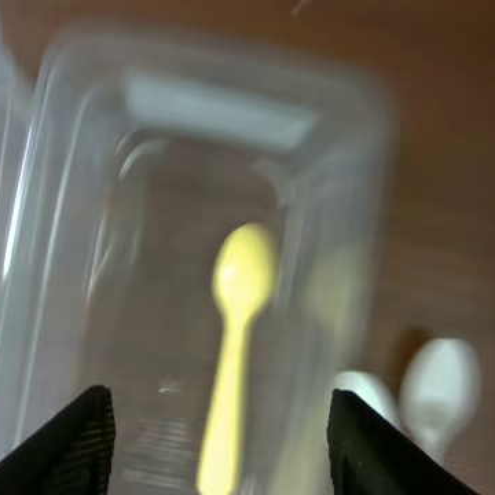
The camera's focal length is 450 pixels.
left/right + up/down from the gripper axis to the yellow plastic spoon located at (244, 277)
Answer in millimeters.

12 to the right, then 48 down

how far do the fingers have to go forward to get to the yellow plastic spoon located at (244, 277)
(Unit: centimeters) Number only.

14.7

